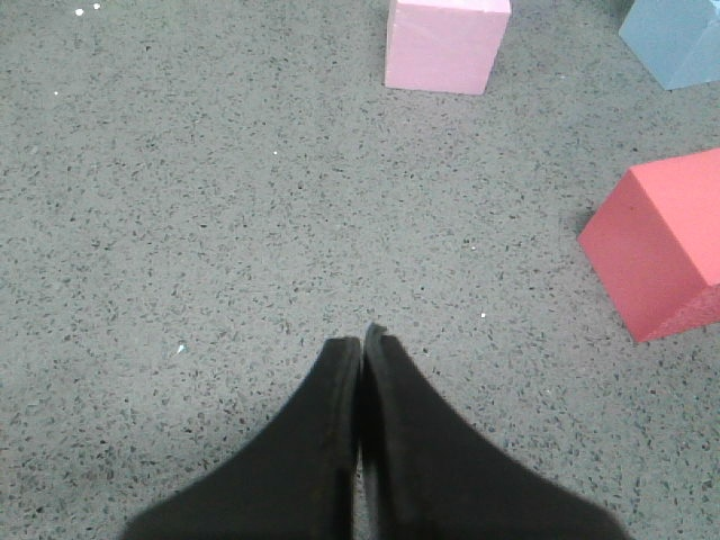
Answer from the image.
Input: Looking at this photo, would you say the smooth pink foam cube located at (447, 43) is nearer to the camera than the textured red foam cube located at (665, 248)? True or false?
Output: false
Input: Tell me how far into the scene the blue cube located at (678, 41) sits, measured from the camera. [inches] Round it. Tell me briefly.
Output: Roughly 14 inches from the viewpoint.
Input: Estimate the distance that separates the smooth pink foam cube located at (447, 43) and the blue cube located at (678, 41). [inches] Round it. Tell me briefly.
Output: I'd say 6 inches.
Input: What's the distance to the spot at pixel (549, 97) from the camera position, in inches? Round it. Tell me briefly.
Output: Depth: 14 inches.
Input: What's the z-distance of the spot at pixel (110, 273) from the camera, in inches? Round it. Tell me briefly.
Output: I'd say 10 inches.
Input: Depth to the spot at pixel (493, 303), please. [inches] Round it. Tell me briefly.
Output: It's about 11 inches away.
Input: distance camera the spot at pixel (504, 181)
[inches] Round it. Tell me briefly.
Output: 12 inches, roughly.
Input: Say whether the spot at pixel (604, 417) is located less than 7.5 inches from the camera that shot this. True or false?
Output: false
